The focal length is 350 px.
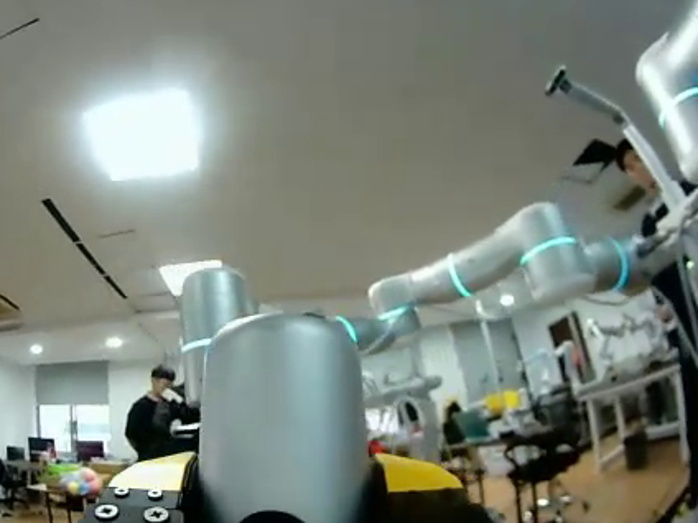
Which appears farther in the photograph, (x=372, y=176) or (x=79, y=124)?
(x=372, y=176)

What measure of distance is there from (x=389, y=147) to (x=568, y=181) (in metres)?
2.127

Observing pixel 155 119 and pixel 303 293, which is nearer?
pixel 155 119

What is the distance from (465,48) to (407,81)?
41.6 centimetres

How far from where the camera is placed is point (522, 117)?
220.3cm

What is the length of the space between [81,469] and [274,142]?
235.4cm

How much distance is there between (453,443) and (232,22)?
3.073 m

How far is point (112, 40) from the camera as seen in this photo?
1.107 metres

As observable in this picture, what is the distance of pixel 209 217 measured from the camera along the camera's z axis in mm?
2517

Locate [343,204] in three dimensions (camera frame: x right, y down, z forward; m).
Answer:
(-0.039, -0.458, 2.793)

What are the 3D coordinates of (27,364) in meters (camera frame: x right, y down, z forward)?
(-5.079, 1.481, 3.605)

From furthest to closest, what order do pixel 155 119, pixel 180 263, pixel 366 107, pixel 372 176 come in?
pixel 180 263
pixel 372 176
pixel 366 107
pixel 155 119

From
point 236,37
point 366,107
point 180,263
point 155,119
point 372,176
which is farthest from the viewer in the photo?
point 180,263

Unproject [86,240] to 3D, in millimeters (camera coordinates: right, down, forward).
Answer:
(-2078, -240, 2230)

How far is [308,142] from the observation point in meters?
2.124

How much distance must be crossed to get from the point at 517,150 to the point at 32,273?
4410mm

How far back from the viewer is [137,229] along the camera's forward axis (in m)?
2.347

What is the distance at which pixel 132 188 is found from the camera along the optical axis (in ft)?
6.515

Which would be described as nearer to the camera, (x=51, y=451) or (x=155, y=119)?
(x=155, y=119)

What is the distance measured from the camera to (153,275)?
2972 mm

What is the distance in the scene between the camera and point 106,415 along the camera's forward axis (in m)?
3.729

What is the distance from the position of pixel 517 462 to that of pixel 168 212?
3.084 metres

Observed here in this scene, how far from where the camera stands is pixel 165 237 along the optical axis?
255.4 cm
